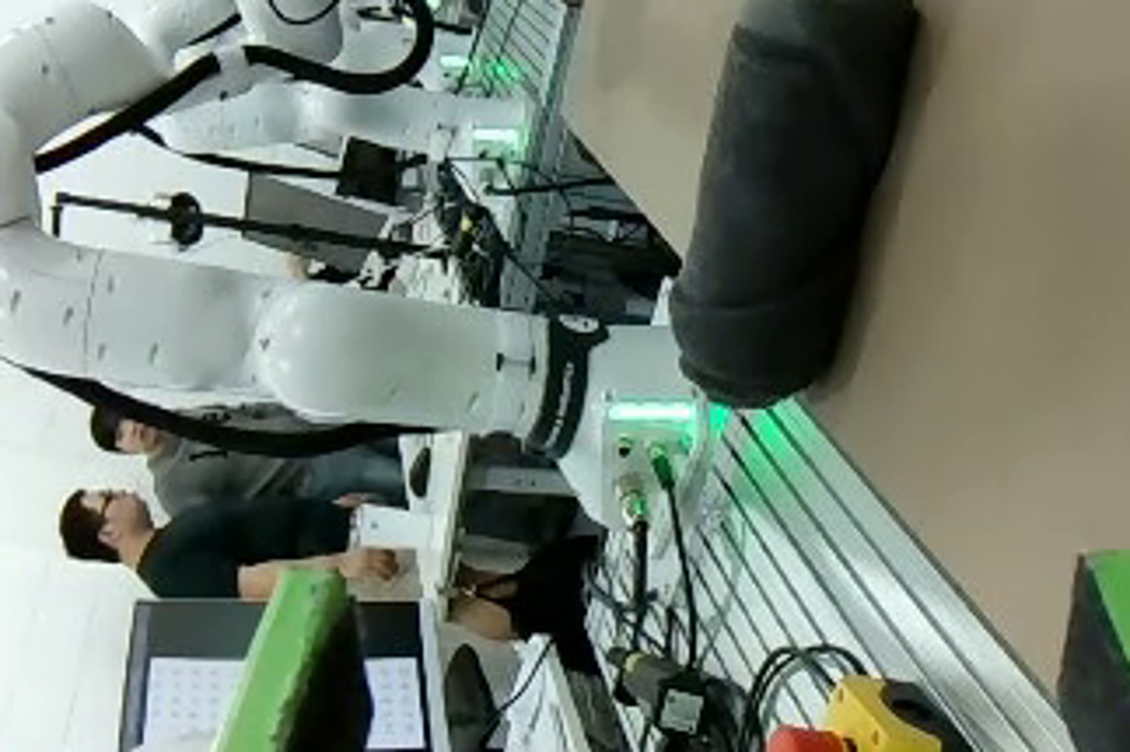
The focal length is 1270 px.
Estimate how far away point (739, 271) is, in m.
0.56
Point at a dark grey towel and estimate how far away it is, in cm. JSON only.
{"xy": [827, 29], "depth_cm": 53.1}
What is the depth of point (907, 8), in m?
0.56
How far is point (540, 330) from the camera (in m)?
1.08
